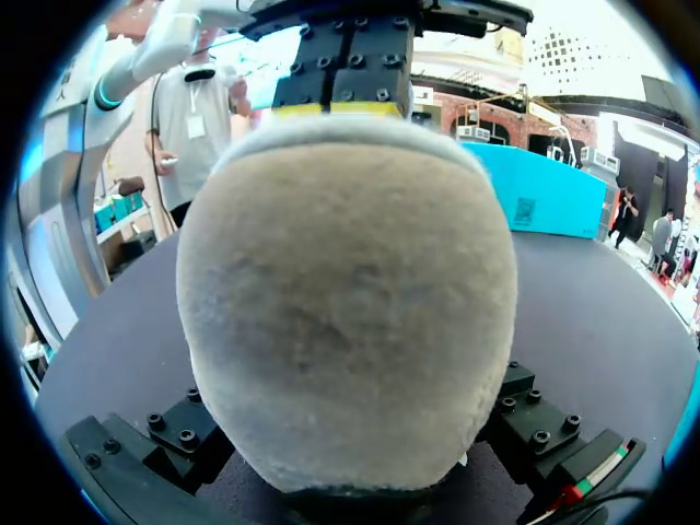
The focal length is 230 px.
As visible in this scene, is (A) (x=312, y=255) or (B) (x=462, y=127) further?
(B) (x=462, y=127)

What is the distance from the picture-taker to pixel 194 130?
62.2 centimetres

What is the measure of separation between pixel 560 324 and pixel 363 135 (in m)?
0.217

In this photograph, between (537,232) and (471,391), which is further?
(537,232)

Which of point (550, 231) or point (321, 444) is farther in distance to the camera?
point (550, 231)

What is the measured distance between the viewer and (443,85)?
3.970 meters

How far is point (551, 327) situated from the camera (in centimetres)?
14.5

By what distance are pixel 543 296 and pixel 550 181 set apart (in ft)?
0.805

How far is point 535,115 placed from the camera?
11.626ft

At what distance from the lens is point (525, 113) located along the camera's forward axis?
3750mm

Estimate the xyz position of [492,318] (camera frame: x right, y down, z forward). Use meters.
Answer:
(0.027, 0.011, 0.043)

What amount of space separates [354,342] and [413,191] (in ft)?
0.096

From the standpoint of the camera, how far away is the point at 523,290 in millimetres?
193

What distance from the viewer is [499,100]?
3.813 m

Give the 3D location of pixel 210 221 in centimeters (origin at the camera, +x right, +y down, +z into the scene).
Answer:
(-3.2, -1.0, 3.9)

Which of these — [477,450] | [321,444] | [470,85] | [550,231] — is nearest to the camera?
[321,444]

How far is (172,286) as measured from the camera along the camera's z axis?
20.2 centimetres

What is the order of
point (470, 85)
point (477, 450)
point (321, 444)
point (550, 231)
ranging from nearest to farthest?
1. point (321, 444)
2. point (477, 450)
3. point (550, 231)
4. point (470, 85)

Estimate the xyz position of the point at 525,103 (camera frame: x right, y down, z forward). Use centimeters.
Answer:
(404.9, -418.7, 359.6)

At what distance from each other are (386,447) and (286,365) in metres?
0.028

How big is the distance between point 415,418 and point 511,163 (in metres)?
0.383

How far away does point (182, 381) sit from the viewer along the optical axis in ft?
0.350

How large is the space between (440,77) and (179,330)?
20.349ft
